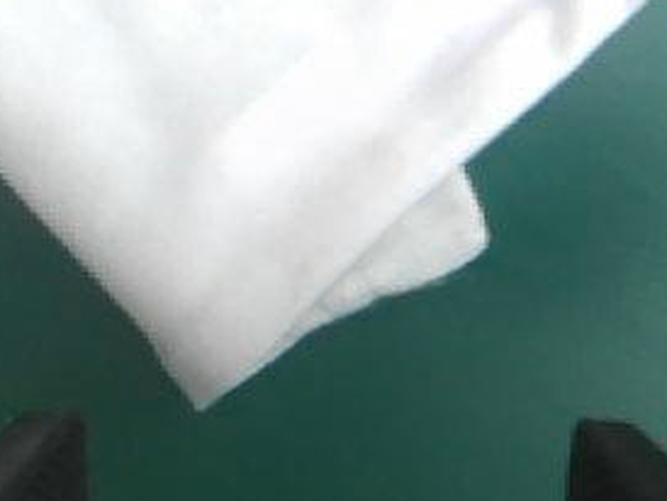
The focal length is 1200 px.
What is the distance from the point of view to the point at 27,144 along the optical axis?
0.149 meters

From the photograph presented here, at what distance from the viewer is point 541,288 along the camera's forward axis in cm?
16.2

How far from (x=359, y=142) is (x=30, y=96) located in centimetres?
4.2

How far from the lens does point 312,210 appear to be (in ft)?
0.509

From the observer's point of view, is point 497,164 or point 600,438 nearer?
point 600,438

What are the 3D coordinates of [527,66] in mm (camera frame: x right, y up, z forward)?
(24, 23, 148)

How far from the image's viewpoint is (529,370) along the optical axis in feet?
0.542

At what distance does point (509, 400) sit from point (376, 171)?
38 mm

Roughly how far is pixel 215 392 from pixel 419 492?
0.109ft

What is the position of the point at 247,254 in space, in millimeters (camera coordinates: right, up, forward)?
(-11, 0, 156)

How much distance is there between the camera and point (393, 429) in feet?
0.555

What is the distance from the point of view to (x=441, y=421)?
16.8cm

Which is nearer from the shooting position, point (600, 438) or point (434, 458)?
point (600, 438)

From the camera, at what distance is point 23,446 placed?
0.109 metres

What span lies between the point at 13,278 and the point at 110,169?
0.083ft

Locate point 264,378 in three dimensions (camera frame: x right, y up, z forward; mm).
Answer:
(-10, -18, 168)

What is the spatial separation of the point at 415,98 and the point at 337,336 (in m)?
0.036

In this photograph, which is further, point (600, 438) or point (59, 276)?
point (59, 276)

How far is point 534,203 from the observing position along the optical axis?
15.9 cm

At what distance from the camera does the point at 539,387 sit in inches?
6.53

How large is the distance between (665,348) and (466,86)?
0.046 m
